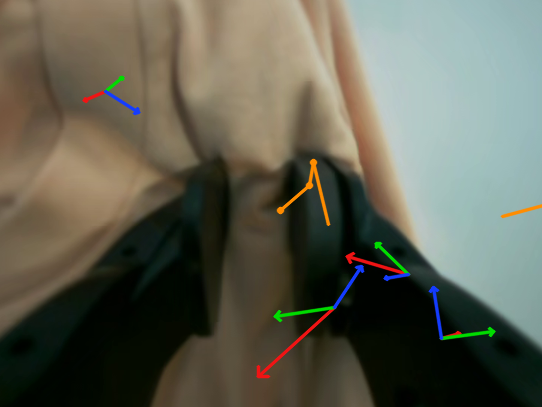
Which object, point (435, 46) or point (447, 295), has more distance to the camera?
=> point (435, 46)
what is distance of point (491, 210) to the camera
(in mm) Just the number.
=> 114
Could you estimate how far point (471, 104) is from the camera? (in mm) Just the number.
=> 112
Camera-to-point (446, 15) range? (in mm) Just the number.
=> 109
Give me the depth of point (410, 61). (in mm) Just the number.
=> 115
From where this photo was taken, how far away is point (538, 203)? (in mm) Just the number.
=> 110
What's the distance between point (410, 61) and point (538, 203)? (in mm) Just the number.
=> 52
